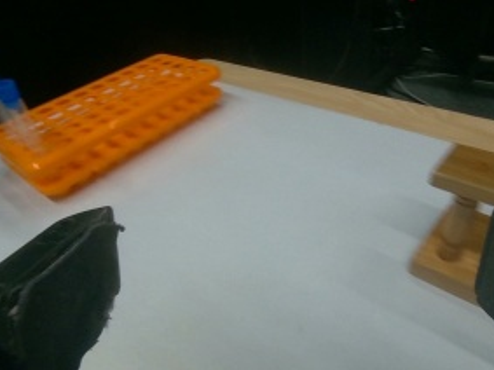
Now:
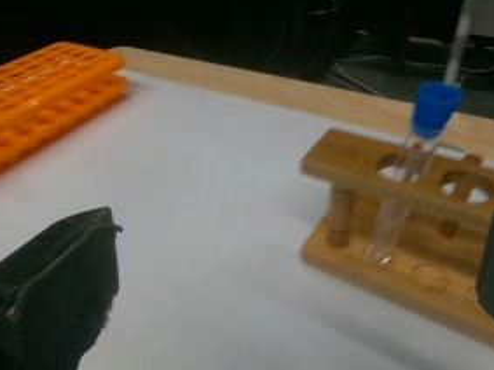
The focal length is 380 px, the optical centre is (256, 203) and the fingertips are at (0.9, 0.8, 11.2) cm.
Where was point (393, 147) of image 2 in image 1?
out of view
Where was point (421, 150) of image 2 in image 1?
out of view
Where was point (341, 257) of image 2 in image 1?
[453, 270]
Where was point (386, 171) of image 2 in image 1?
out of view
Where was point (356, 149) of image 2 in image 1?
[487, 164]
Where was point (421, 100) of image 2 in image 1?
out of view
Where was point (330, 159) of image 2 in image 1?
[462, 173]
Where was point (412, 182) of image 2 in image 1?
out of view
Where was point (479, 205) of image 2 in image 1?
out of view
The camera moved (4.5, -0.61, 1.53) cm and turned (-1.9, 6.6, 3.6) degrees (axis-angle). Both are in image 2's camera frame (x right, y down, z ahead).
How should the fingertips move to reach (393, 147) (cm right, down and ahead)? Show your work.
Same point in image 1: out of view, so can't triangulate
Depth ≈ 19.2 cm
Right of the camera = (x − centre x) × depth / focal length = (393 − 256) × 19.2 / 380 = 6.9 cm
Down from the camera = (y − centre y) × depth / focal length = (147 − 203) × 19.2 / 380 = -2.8 cm
Offset = (right, down, depth) − fingertips = (6.9, -2.8, 19.2) − (0.9, 0.8, 11.2) = (6.0, -3.6, 8.0) cm
Between the fingers? no
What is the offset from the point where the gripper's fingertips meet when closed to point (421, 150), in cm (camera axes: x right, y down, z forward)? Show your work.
Same point in image 1: out of view, so can't triangulate
Depth ≈ 16.8 cm
Right of the camera = (x − centre x) × depth / focal length = (421 − 256) × 16.8 / 380 = 7.3 cm
Down from the camera = (y − centre y) × depth / focal length = (150 − 203) × 16.8 / 380 = -2.3 cm
Offset = (right, down, depth) − fingertips = (7.3, -2.3, 16.8) − (0.9, 0.8, 11.2) = (6.4, -3.1, 5.6) cm
Between the fingers? no
